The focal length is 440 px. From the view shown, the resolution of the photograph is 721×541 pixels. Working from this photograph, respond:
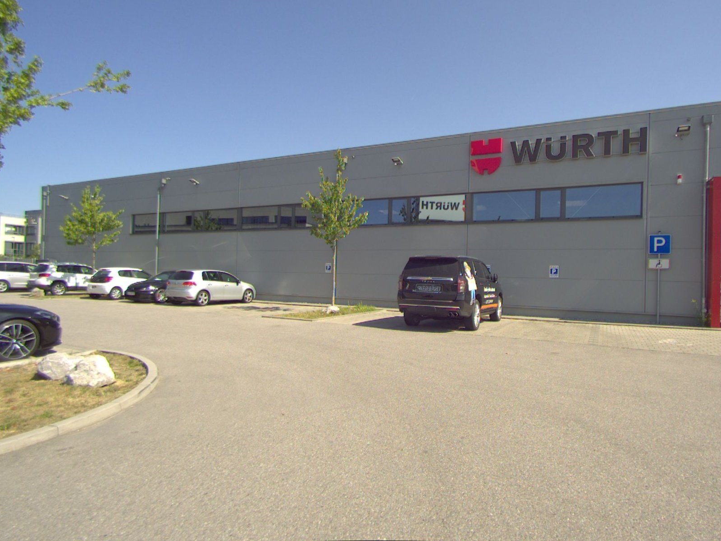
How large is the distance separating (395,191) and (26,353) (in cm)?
1385

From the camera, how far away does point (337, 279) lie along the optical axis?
19893mm

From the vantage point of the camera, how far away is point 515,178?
1626 cm

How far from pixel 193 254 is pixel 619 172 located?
66.8ft

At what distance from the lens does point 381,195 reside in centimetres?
1908

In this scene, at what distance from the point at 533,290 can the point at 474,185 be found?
175 inches

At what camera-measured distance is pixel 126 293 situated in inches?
765

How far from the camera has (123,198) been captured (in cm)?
2733

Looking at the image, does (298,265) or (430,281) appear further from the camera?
(298,265)

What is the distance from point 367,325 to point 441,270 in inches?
95.0

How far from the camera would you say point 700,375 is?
6394mm

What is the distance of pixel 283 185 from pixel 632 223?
14743 millimetres

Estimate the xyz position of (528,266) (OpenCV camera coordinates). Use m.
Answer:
(6.13, -0.14, 15.97)

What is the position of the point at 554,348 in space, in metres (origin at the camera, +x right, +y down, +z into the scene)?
(3.78, 1.47, 8.51)

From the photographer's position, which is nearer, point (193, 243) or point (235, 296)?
point (235, 296)

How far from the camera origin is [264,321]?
1243cm

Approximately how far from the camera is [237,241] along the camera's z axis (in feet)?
74.9

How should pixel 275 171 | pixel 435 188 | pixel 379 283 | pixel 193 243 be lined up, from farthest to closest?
pixel 193 243
pixel 275 171
pixel 379 283
pixel 435 188

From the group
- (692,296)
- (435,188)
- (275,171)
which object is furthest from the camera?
(275,171)

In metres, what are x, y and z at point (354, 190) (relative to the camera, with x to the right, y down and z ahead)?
(-0.26, -3.38, 19.57)

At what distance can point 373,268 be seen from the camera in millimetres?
19062

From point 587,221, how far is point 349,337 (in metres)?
10.1

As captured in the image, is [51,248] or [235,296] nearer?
[235,296]
